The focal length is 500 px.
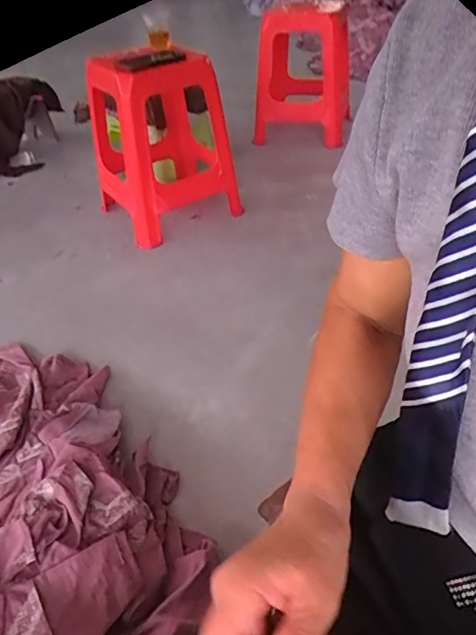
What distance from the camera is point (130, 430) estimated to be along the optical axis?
2.821 ft

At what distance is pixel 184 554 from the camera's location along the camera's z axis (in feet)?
2.237

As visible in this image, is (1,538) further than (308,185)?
No

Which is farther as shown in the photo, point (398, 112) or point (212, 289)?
point (212, 289)

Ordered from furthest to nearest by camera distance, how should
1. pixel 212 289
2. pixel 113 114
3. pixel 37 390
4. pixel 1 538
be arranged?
pixel 113 114
pixel 212 289
pixel 37 390
pixel 1 538

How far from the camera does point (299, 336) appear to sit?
3.515 ft

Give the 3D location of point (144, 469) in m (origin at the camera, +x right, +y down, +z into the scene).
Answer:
(-0.147, 0.237, 0.784)

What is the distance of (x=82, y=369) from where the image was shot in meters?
0.999

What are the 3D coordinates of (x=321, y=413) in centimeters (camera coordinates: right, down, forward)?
(6.0, 7.0, 36.5)

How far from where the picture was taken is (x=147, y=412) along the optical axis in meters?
0.911

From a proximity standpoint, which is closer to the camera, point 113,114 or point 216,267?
point 216,267

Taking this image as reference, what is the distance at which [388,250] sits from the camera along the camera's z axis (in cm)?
30.4

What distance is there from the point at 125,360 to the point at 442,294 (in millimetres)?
898

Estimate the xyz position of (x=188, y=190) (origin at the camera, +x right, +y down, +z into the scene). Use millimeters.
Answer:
(-137, -352, 1387)

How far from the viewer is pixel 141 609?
61.4cm

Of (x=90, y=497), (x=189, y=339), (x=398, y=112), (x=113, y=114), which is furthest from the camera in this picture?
(x=113, y=114)

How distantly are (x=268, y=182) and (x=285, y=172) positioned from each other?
0.089 meters

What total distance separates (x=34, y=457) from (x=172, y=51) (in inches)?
41.62

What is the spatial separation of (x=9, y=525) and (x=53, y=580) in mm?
93

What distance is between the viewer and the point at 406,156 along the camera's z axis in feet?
0.748

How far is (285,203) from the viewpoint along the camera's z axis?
1571 millimetres

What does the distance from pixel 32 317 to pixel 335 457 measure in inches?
42.54

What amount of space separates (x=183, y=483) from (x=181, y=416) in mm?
144
